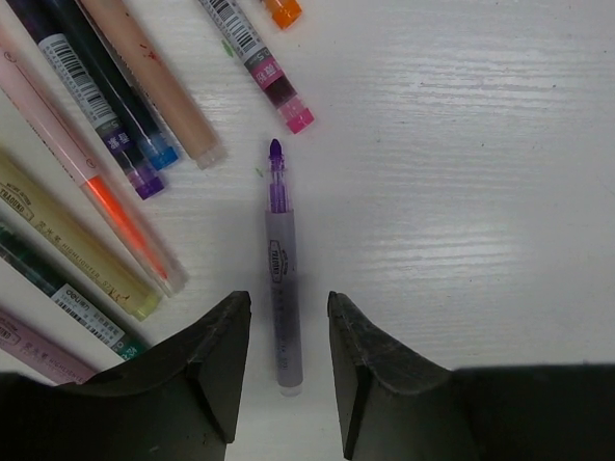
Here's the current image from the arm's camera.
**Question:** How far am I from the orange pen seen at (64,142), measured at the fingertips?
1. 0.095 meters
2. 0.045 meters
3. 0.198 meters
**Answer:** 1

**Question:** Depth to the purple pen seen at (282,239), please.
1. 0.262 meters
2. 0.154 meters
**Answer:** 2

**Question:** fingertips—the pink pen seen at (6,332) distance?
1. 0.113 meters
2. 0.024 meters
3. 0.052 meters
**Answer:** 1

